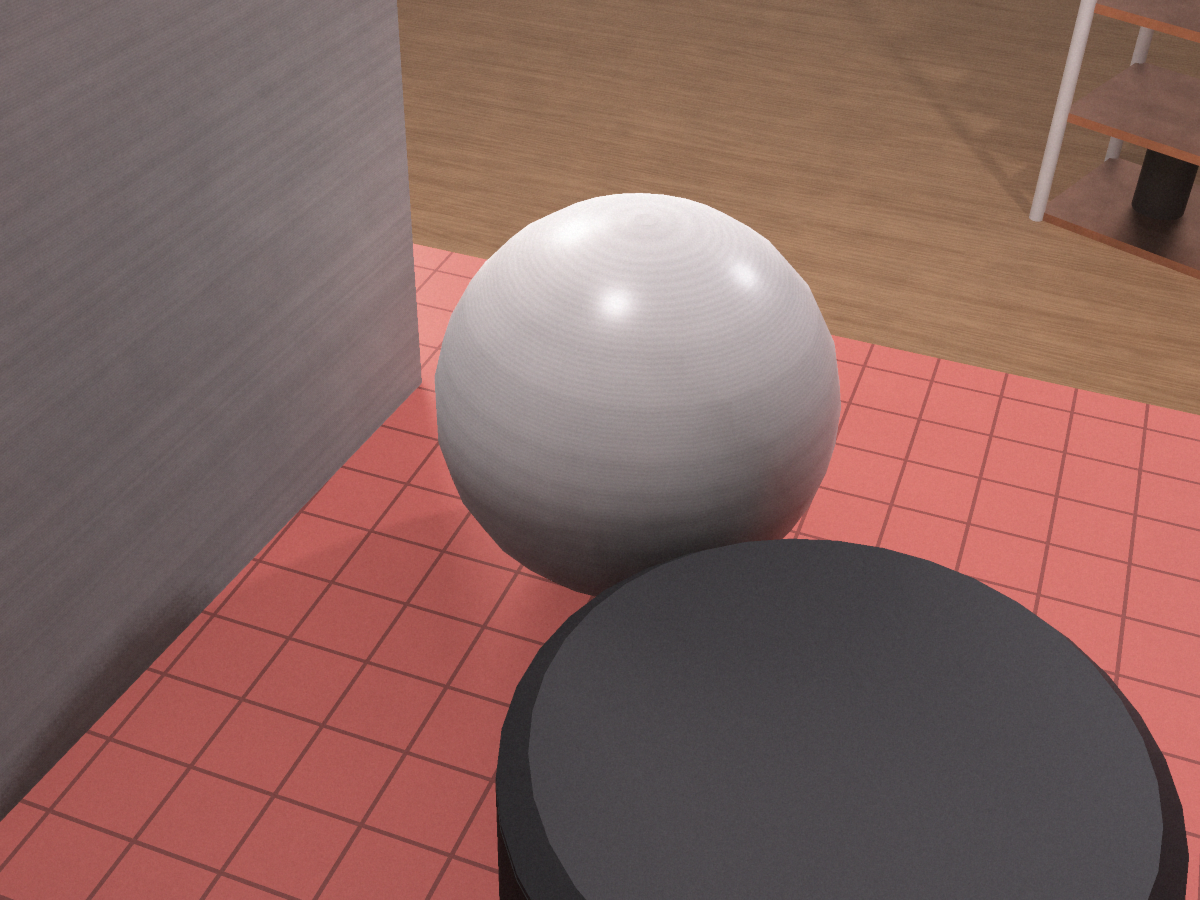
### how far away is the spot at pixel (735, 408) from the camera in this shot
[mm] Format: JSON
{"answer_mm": 203}

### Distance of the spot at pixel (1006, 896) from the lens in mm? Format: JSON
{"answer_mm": 158}

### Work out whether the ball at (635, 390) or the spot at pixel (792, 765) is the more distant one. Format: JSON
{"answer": "ball at (635, 390)"}

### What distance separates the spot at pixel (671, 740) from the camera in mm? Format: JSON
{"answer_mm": 174}

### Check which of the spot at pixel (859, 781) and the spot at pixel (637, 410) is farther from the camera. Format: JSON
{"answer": "spot at pixel (637, 410)"}

